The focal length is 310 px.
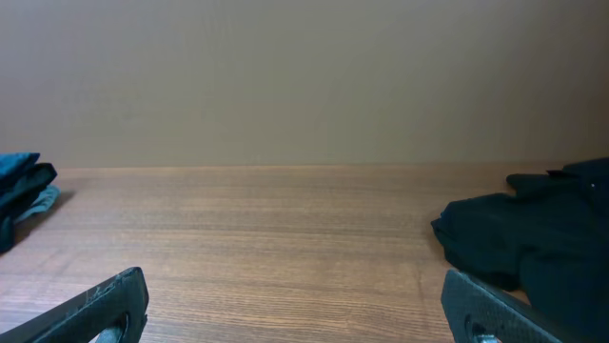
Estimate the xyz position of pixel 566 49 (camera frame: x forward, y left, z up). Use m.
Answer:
(0.498, -0.431, 0.197)

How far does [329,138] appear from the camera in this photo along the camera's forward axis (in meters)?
0.61

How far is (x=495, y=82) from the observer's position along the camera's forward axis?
1.751 feet

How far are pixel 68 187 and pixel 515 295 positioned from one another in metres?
0.76

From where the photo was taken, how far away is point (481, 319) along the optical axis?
7.7cm

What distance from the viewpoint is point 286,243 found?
0.41 meters

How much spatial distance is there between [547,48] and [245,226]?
0.56 meters

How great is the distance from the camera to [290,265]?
37.3 cm

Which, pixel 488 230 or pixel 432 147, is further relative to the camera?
pixel 432 147

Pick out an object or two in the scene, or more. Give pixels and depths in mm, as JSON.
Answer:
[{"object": "plain beige wall", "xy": [304, 77], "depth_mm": 565}]

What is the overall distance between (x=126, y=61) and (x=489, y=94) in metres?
0.68

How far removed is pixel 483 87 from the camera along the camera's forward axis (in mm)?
540

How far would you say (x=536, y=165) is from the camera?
0.57m

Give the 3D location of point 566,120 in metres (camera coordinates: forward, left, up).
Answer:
(0.551, -0.478, 0.090)

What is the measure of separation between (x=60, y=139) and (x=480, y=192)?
0.86 metres

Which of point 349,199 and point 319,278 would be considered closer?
point 319,278

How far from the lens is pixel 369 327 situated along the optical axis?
28.9 cm

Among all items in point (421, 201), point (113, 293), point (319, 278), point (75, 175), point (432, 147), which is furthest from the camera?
point (75, 175)
